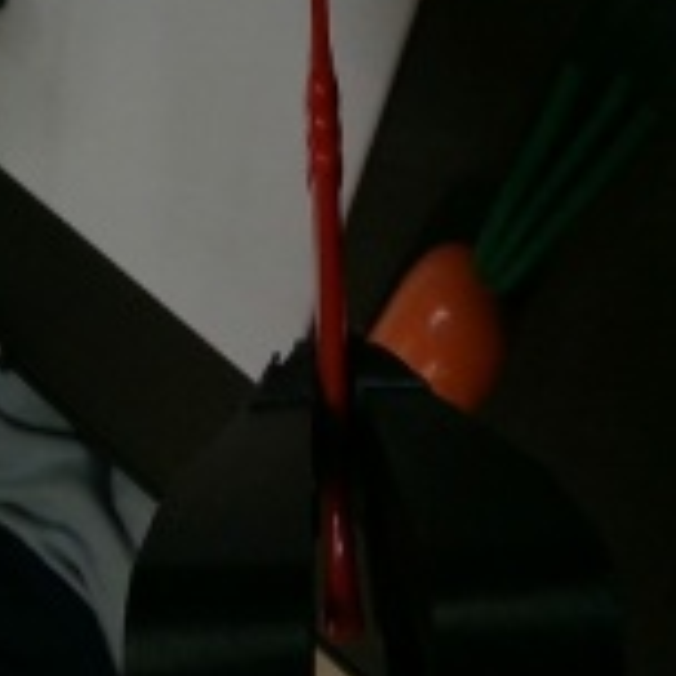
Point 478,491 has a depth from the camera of 8.5cm.
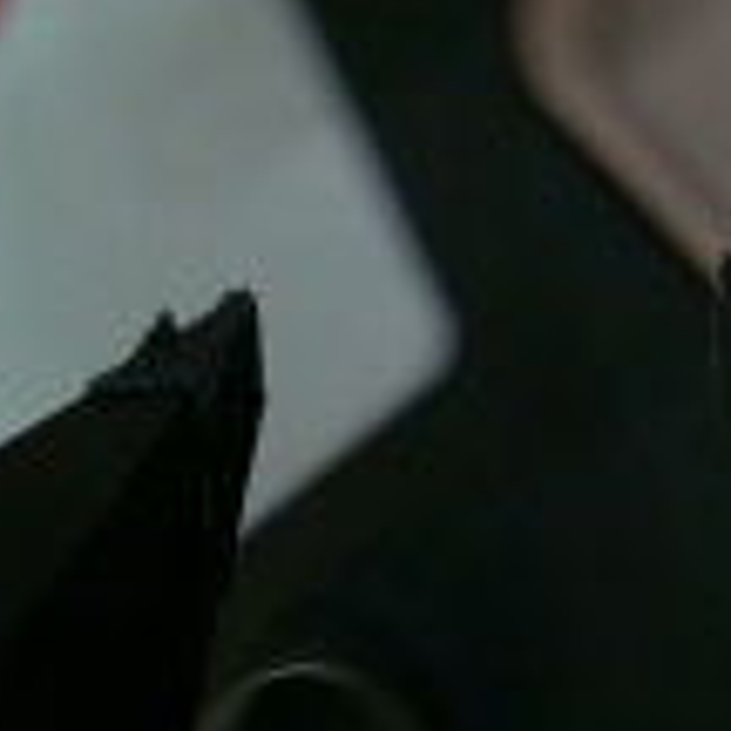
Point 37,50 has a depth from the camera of 23.9cm.
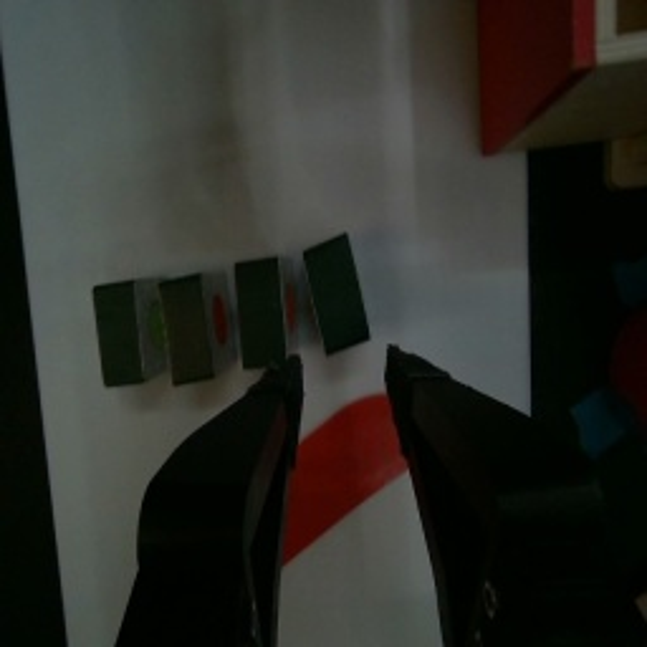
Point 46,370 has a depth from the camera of 22.2cm.
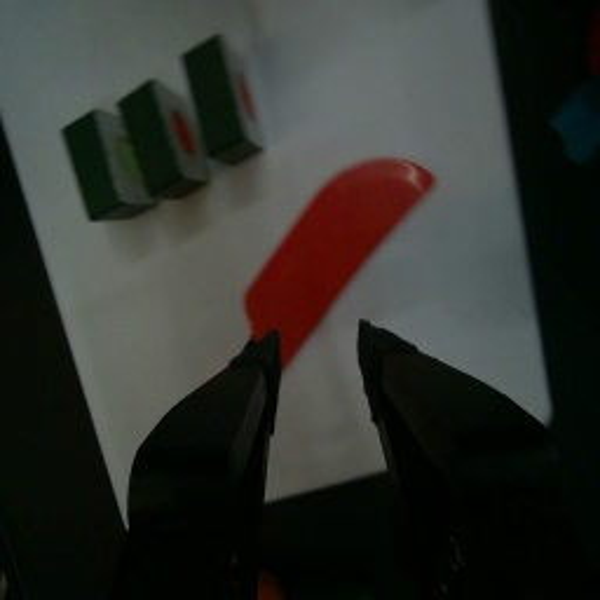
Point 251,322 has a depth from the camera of 21.4cm.
